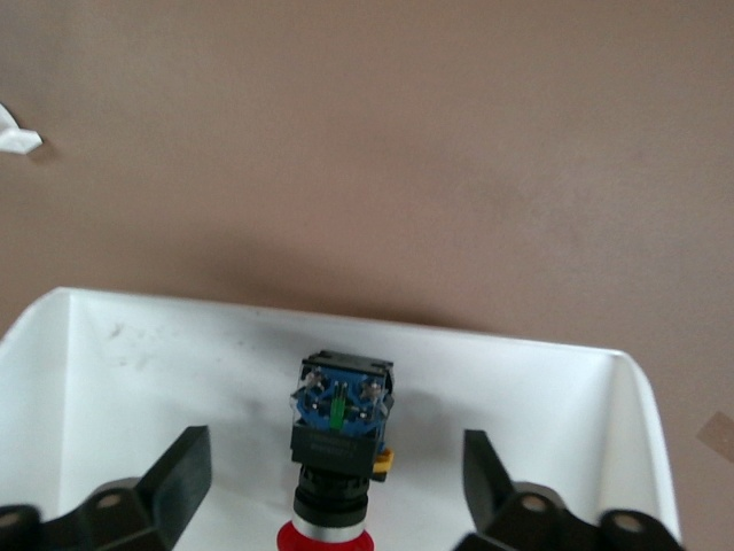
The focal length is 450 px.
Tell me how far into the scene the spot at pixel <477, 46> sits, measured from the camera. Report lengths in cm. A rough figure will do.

31 centimetres

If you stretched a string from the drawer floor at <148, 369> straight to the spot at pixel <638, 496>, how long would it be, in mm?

214 millimetres

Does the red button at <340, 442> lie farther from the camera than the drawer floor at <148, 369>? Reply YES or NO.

NO

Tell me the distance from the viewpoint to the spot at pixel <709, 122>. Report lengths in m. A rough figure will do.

0.29 metres

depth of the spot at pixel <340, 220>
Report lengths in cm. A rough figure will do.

34 centimetres

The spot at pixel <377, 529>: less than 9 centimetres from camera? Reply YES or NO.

NO

